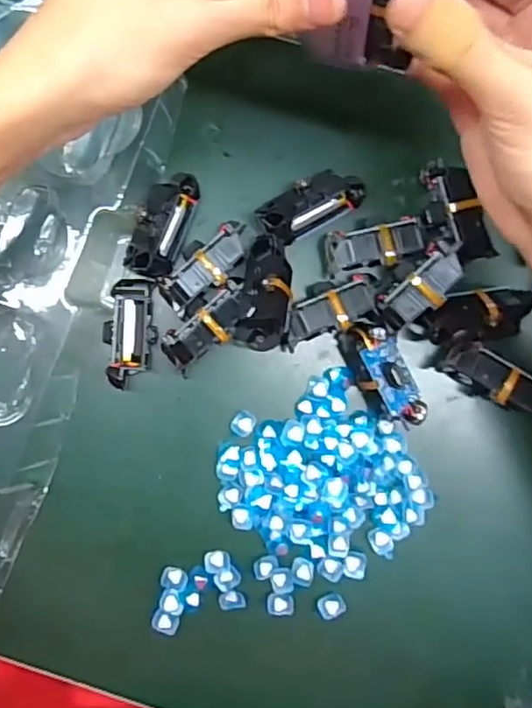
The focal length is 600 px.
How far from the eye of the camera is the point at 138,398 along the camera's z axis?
0.31m

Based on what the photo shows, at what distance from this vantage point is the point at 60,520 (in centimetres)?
30.9

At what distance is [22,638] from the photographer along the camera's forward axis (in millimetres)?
311

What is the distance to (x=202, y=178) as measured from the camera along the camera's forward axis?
1.019ft

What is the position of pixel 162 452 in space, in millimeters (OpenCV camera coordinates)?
(-55, 50, 316)

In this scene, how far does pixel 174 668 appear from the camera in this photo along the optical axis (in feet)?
1.05

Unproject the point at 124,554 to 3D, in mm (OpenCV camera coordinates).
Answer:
(-74, 100, 314)

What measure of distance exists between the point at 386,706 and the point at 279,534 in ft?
0.32

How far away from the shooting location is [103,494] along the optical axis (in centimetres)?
31.2

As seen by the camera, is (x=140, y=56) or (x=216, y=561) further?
(x=216, y=561)

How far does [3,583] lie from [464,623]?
230 mm

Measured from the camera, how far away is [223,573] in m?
0.32

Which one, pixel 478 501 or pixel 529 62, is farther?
pixel 478 501

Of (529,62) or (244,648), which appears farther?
(244,648)

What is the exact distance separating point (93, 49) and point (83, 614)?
270mm

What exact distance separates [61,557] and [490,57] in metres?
0.29

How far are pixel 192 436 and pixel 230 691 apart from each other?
125mm

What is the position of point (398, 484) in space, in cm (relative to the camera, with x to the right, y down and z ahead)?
(6.2, 6.3, 32.8)

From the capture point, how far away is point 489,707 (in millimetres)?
343

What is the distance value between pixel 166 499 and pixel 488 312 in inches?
7.16

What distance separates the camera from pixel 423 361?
33.7cm
